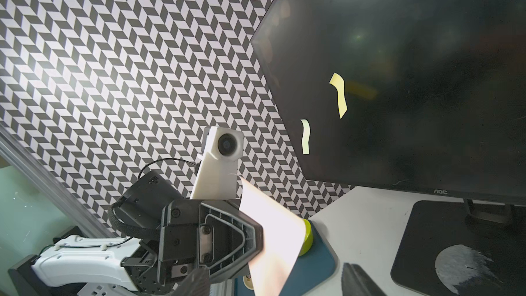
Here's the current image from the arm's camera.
<question>How far is the pink sticky note at column 272, row 241 from my fingertips?</question>
<answer>3.5 centimetres</answer>
